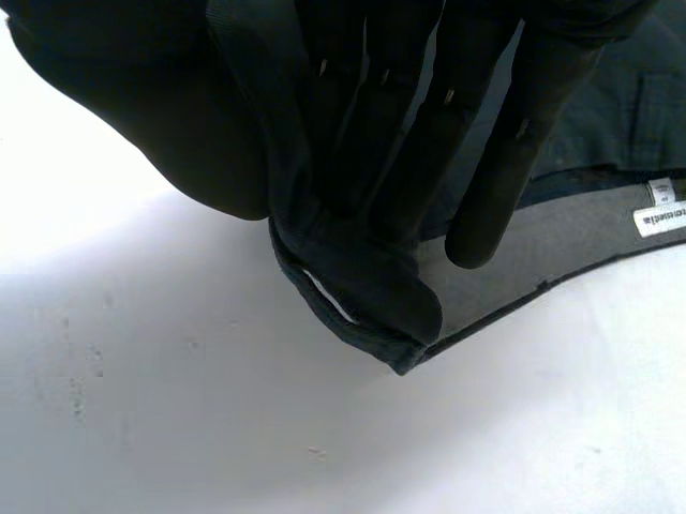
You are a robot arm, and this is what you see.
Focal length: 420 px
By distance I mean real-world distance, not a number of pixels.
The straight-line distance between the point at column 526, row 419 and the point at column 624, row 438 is 6 centimeters.
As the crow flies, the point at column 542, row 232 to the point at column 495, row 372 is 8 centimeters.
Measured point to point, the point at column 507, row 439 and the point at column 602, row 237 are 13 centimeters apart.
